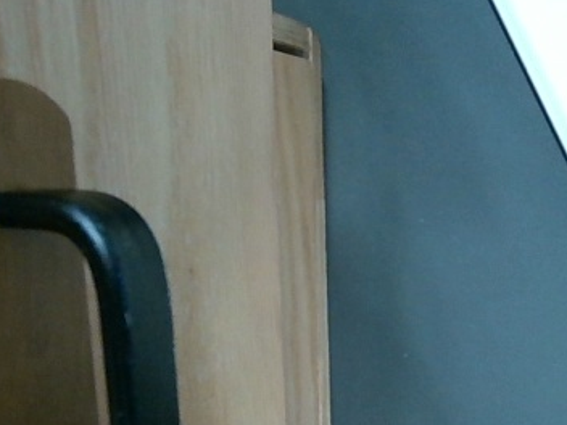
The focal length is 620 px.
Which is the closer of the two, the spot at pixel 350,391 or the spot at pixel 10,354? The spot at pixel 10,354.
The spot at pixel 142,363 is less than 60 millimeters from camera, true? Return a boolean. False
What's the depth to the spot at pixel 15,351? 142 millimeters.
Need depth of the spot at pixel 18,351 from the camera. 143 millimeters.
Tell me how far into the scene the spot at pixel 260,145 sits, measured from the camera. 226 millimeters.
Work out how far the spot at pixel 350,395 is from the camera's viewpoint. 414 millimeters.
